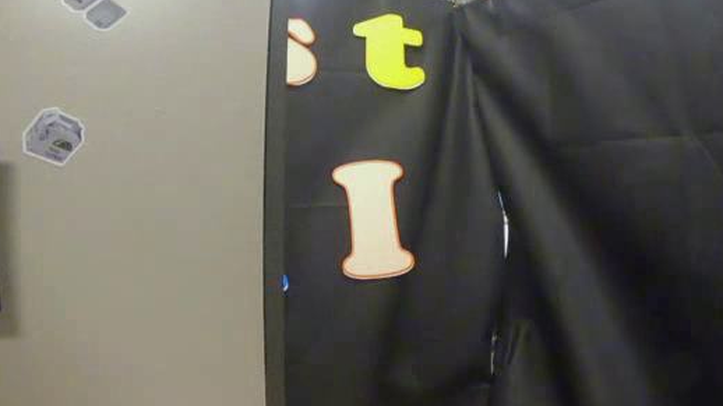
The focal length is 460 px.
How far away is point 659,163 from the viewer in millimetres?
705

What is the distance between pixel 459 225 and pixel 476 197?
0.315ft

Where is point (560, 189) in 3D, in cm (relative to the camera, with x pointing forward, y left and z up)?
(94.0, -44.9, 4.5)

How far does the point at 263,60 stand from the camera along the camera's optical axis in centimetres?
37.4

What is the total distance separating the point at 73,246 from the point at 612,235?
879 mm

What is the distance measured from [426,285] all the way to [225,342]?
84.5cm

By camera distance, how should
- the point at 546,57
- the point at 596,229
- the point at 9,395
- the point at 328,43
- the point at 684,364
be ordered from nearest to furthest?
the point at 9,395, the point at 684,364, the point at 596,229, the point at 546,57, the point at 328,43

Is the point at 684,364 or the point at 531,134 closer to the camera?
the point at 684,364

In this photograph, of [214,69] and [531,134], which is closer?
[214,69]

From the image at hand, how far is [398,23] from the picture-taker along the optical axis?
4.200 ft

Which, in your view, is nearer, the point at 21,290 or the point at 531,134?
the point at 21,290

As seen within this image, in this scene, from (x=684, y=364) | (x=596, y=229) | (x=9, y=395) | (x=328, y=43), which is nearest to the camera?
(x=9, y=395)

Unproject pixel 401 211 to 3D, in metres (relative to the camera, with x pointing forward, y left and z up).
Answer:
(1.151, -0.103, -0.023)

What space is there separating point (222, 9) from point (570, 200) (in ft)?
2.68

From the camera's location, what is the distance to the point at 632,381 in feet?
2.16

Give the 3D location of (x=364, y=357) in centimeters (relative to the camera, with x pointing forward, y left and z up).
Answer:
(106.3, -1.5, -44.0)

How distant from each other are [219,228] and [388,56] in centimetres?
104.6

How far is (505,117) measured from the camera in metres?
1.13

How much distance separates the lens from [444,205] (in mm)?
1176

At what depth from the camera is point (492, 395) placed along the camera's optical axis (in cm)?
102.5

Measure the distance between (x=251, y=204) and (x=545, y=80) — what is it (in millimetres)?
916

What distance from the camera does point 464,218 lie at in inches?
45.58

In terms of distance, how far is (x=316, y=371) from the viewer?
1030 mm
